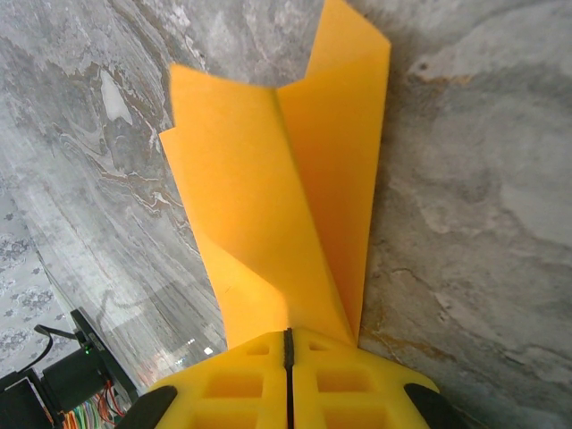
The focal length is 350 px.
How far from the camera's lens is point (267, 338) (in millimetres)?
84

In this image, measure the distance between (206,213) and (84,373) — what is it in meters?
0.446

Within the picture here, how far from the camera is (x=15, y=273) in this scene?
0.631 metres

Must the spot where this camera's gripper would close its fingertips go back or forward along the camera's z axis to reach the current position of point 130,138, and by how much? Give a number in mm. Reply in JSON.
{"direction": "forward", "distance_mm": 30}

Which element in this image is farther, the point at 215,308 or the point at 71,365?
the point at 71,365

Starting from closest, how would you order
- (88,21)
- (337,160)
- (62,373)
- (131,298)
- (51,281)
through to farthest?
(337,160) < (88,21) < (131,298) < (62,373) < (51,281)

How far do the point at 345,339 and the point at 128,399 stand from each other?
42.2 cm

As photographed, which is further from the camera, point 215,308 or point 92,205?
point 92,205

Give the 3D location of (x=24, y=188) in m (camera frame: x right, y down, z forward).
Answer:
(-0.300, -0.031, 0.395)

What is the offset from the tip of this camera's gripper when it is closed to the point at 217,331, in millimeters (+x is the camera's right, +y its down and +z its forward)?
(-28, 10, 43)

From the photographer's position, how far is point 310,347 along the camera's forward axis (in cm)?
7.9

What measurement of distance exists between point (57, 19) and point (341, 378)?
154mm

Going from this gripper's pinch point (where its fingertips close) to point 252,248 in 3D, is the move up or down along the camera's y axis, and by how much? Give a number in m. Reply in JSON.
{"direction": "up", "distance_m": 0.027}

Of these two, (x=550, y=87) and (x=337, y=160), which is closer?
(x=550, y=87)

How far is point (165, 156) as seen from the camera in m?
0.109

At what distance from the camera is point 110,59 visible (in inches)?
4.35

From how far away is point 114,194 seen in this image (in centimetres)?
16.2

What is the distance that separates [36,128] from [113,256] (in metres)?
0.104

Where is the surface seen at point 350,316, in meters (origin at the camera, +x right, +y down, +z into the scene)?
(0.014, 0.022, 0.076)

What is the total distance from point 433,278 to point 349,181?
21mm

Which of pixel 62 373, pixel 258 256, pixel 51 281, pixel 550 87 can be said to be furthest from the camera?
pixel 51 281

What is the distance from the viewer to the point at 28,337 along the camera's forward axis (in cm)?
67.8

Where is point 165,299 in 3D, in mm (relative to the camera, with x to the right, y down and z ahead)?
(-59, 41, 169)

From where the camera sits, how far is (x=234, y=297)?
0.109 metres

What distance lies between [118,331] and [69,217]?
0.115 metres

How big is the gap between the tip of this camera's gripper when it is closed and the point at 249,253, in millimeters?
28

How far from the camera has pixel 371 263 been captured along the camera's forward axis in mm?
65
